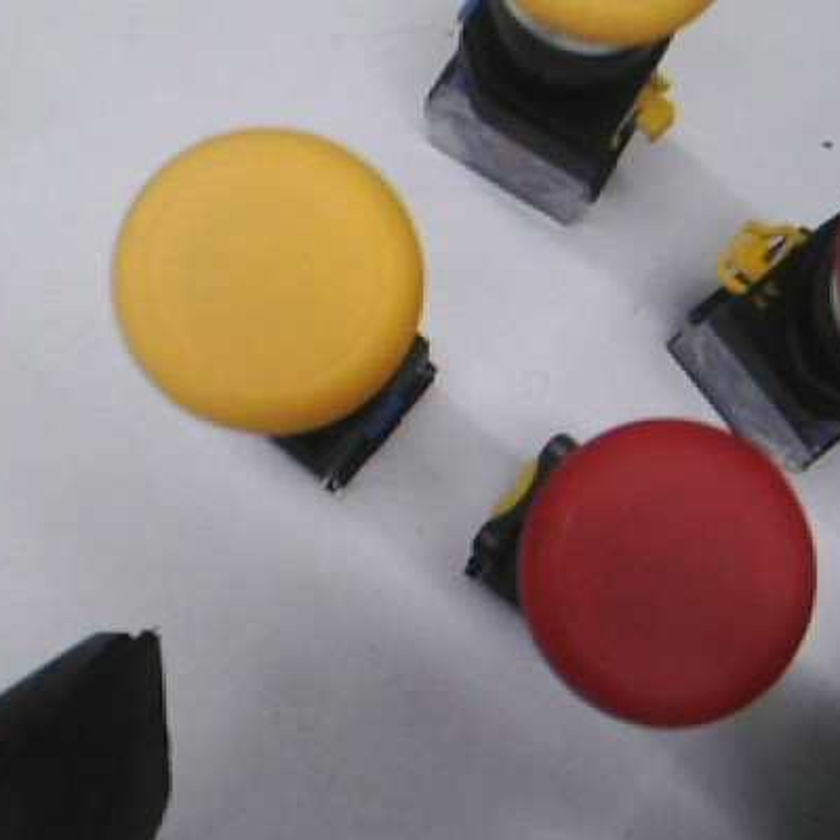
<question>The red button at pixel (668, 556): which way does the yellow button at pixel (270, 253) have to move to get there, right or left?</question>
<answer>right</answer>
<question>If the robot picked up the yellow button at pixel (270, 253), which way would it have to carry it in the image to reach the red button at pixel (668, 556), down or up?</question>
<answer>down</answer>
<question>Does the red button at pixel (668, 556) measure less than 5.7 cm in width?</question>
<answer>yes</answer>
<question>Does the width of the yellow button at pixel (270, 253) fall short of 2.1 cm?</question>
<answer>no</answer>
